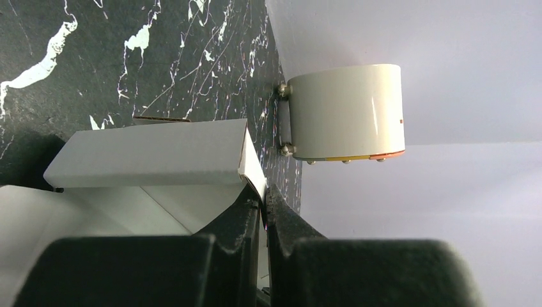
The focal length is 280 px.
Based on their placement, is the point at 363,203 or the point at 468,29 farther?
the point at 363,203

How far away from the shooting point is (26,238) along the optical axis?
0.104 metres

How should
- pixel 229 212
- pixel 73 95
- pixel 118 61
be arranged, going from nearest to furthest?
pixel 229 212 < pixel 73 95 < pixel 118 61

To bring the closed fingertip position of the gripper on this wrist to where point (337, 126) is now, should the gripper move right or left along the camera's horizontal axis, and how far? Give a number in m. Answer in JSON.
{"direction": "right", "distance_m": 0.135}

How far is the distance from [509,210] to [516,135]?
233 mm

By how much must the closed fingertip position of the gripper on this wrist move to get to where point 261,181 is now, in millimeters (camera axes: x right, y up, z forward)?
(0, 6, -25)

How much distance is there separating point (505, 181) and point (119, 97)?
97.1cm

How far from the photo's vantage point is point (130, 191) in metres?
0.157

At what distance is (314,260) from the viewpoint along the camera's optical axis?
3.2 cm

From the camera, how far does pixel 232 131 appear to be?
0.111 metres

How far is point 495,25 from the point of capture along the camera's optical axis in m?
0.521

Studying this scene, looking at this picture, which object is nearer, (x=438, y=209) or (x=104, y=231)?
(x=104, y=231)

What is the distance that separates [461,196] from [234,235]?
2.930 ft

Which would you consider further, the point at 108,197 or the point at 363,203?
the point at 363,203

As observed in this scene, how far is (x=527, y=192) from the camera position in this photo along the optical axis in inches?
28.89

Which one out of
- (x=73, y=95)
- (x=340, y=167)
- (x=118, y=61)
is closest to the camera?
(x=73, y=95)

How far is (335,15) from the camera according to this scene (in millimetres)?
541

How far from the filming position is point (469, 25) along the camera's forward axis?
52.4 centimetres

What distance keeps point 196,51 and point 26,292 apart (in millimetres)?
245

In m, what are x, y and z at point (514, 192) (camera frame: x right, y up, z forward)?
(0.675, -0.098, 0.742)

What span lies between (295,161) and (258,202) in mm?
675

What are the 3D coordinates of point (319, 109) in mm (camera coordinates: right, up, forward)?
(102, 89, 524)

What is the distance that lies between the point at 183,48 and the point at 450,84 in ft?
2.221

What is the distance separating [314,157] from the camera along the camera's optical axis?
0.540 meters

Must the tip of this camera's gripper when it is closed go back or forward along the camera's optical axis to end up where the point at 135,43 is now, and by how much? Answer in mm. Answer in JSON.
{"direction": "forward", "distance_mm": 21}

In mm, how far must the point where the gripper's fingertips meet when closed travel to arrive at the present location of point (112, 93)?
97

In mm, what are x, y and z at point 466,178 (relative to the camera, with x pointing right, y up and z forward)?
(581, -66, 792)
